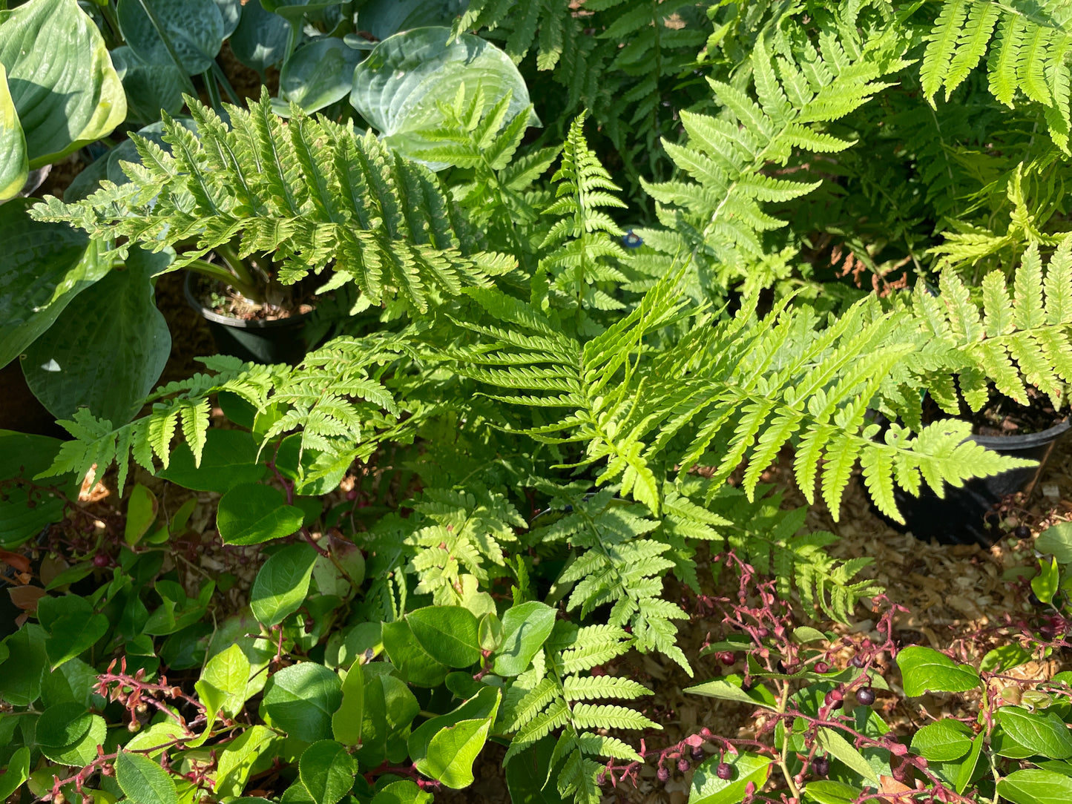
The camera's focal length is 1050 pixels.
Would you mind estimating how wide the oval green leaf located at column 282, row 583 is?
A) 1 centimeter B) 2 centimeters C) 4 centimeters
C)

